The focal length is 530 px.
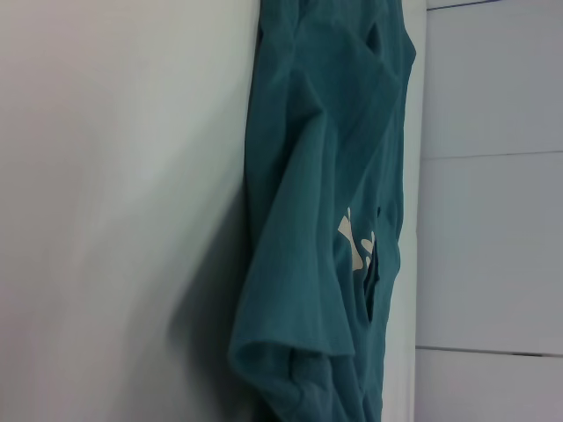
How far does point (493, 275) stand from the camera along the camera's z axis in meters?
0.95

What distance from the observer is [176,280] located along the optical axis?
0.18 m

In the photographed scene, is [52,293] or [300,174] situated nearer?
[52,293]

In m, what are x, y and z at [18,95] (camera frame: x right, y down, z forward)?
(-0.058, -0.027, 0.121)

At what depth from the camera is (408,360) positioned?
0.82 meters

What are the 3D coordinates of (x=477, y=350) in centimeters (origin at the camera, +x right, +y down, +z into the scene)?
(33.7, 22.8, 90.6)

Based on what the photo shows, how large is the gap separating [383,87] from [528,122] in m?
0.86

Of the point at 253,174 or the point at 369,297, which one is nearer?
the point at 253,174

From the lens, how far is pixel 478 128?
1.08 meters

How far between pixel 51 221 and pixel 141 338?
0.05 metres

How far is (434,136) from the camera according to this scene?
110.6 centimetres

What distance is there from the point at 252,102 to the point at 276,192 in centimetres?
4.4

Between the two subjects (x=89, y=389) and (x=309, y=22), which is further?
(x=309, y=22)

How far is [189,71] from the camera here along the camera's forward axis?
192mm

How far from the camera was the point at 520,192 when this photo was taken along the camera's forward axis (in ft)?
3.28

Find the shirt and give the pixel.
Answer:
(308, 265)

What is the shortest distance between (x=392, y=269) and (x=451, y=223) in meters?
0.55

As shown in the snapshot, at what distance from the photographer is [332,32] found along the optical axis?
0.30 m
